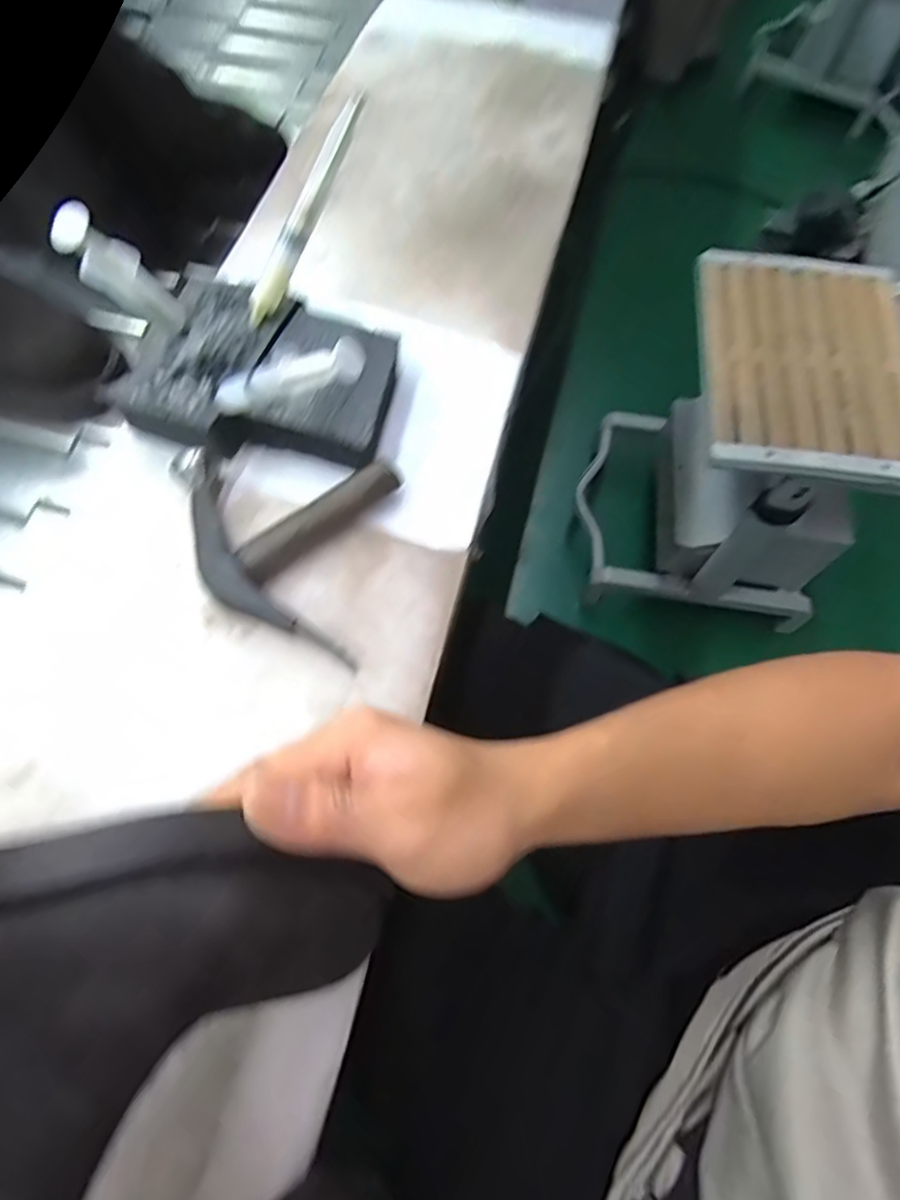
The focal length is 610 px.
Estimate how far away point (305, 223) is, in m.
0.378
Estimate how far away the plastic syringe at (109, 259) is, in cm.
31.6
